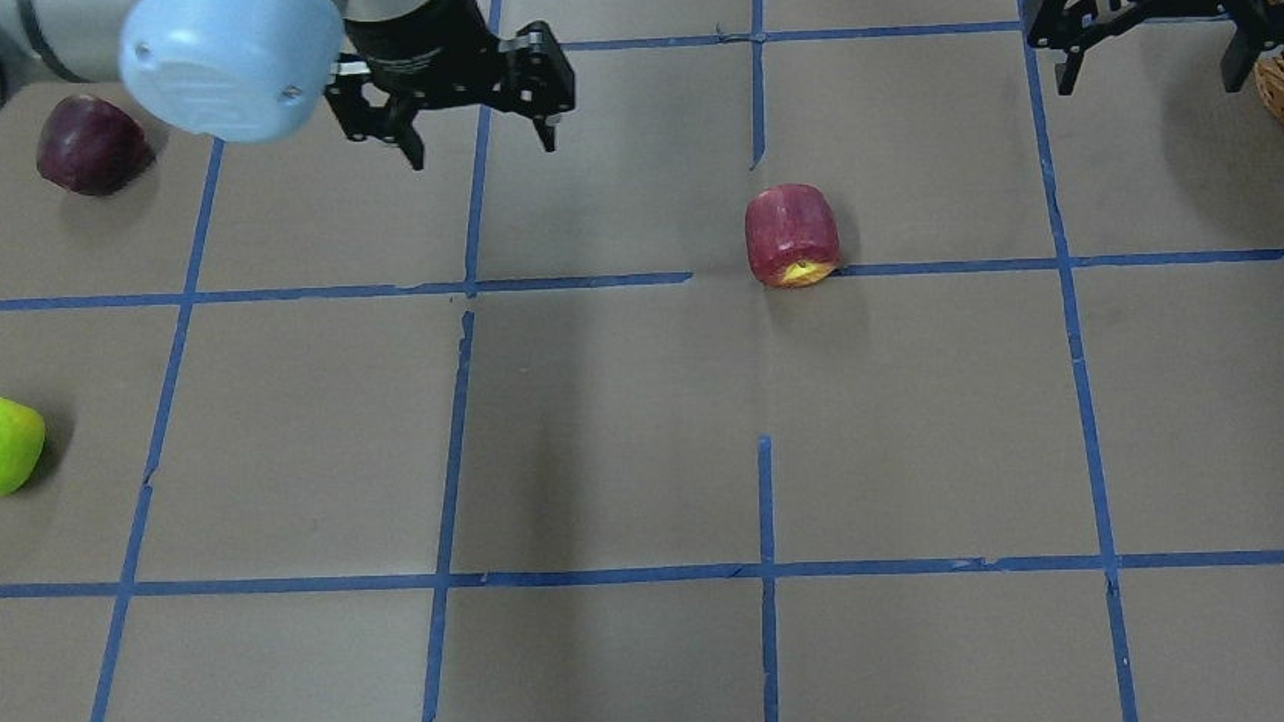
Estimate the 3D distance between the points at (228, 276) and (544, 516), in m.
0.35
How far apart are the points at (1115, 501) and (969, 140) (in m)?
0.32
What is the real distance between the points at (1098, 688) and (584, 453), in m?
0.41
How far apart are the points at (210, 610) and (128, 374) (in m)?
0.22
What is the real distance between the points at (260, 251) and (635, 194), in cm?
32.2
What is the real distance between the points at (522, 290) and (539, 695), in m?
0.32
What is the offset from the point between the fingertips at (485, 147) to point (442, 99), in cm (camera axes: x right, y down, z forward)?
-1.1, -2.1, -6.6
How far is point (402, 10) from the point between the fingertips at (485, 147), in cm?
17.8
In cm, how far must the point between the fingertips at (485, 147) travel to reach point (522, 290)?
18.2
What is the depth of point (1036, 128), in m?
0.93
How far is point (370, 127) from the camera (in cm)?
69.9
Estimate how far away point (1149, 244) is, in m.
0.87
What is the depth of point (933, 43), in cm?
96.6
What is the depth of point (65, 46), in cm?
44.3
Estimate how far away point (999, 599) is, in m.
0.77
